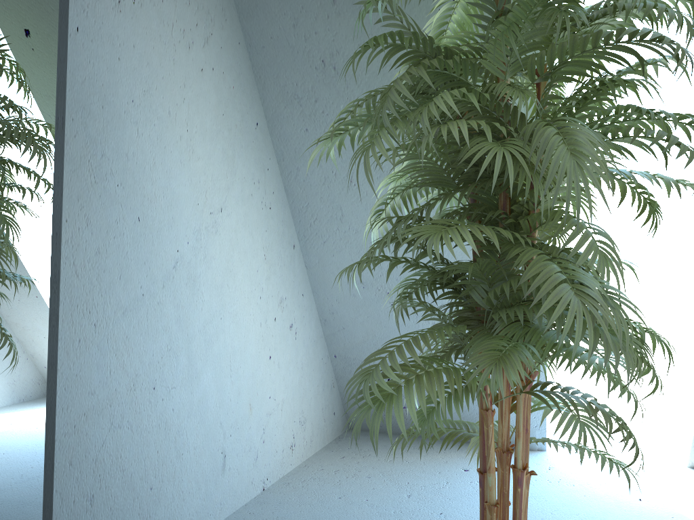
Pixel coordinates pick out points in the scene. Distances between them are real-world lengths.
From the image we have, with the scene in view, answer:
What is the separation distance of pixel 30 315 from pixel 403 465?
2.01m

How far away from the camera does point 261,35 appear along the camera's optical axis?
2.30 meters

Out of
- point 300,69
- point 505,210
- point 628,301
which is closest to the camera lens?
point 628,301

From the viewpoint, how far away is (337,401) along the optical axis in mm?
3386

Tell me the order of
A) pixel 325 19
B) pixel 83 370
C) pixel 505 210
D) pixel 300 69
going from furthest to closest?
pixel 300 69 → pixel 325 19 → pixel 83 370 → pixel 505 210

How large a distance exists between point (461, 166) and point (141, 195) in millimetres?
945

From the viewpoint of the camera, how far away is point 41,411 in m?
1.46

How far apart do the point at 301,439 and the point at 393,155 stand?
2.02 m

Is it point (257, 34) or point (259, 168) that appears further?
point (259, 168)

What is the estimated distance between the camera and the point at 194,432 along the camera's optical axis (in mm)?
2057

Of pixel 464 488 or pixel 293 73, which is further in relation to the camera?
pixel 464 488

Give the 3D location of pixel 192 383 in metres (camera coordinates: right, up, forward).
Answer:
(-0.52, -0.42, 2.04)

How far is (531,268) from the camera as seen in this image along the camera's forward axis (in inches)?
44.6

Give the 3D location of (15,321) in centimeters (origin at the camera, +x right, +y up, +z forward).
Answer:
(-77, -14, 139)

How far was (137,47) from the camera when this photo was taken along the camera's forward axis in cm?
175

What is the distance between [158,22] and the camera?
1.84 m

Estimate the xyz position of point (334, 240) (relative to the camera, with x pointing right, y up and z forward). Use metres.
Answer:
(-0.06, 0.09, 2.78)

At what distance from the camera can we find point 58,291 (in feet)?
4.89

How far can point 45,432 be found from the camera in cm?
148

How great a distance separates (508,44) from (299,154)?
1.31m

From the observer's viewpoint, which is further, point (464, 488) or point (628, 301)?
point (464, 488)

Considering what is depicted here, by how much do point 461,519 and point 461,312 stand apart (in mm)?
1173

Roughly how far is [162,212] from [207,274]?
325 mm
